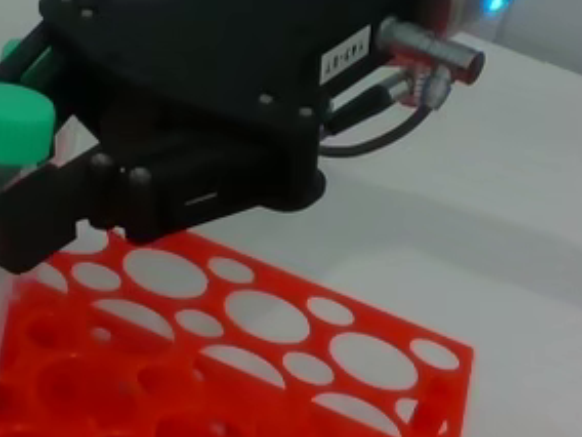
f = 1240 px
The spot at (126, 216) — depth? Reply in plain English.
The range from the camera to the spot at (126, 216) is 27.8 cm.
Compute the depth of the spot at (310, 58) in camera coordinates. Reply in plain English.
From the lens, the spot at (310, 58) is about 30.6 cm away.
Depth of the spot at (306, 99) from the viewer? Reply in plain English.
The spot at (306, 99) is at a depth of 29.5 cm.
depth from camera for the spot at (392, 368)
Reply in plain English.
The spot at (392, 368) appears at a camera distance of 50.8 cm.
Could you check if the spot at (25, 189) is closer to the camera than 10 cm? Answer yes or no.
No.
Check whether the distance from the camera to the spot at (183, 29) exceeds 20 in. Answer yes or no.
No.
